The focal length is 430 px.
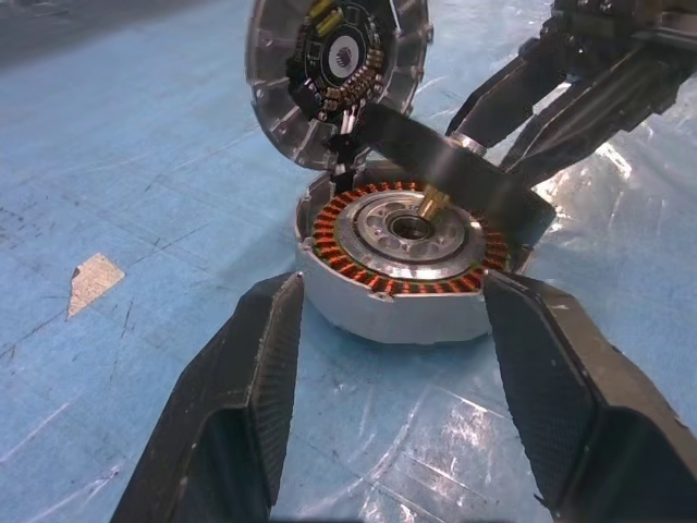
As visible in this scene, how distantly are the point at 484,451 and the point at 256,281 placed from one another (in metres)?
0.114

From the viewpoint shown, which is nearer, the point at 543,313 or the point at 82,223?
the point at 543,313

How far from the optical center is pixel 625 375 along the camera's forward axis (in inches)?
2.54

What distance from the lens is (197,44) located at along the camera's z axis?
0.418 m

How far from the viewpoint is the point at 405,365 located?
0.163 m

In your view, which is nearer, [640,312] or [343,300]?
[343,300]

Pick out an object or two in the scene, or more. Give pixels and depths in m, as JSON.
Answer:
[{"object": "motor housing", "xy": [394, 265], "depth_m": 0.157}, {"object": "lid", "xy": [337, 73], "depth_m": 0.168}]

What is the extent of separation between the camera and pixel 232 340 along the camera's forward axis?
7.4cm

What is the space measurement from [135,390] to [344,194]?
0.112 metres

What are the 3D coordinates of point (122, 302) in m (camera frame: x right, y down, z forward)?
(-0.097, 0.017, 0.183)

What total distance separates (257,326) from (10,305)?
0.166 meters

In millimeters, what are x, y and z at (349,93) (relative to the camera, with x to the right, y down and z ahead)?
(0, -70, 175)

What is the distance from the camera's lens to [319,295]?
16.6 cm

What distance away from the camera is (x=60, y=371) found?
159 millimetres

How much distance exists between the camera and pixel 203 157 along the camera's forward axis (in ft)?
0.876

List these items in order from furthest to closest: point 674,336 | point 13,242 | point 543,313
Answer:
1. point 13,242
2. point 674,336
3. point 543,313

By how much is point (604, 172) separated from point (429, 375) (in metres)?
0.190

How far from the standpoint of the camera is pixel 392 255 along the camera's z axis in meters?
0.163
